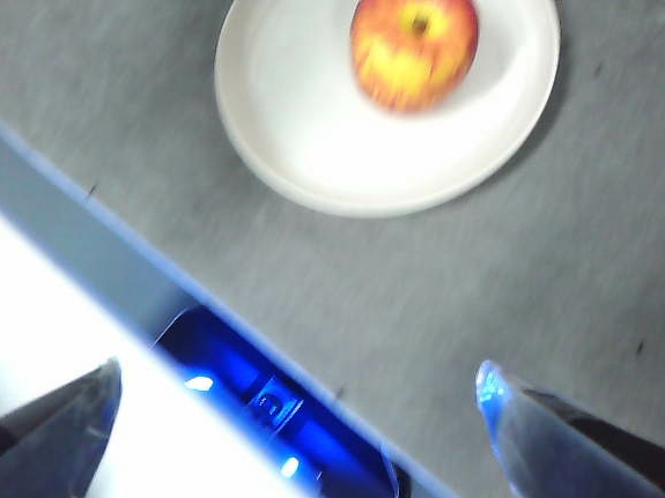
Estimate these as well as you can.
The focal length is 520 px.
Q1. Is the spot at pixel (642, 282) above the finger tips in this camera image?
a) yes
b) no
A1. a

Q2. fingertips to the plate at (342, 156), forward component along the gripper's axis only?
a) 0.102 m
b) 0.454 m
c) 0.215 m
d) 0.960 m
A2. c

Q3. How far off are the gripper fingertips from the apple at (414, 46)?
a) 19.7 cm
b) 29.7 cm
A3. a

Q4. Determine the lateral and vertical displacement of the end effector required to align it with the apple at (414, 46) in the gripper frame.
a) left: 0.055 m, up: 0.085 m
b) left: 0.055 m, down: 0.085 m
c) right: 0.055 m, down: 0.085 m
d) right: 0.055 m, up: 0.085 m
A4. d

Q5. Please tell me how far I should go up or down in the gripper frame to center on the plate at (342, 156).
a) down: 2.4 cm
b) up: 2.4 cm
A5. b

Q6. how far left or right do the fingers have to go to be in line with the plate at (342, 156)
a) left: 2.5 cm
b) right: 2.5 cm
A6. b

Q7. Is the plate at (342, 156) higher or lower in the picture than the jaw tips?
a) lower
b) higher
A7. b

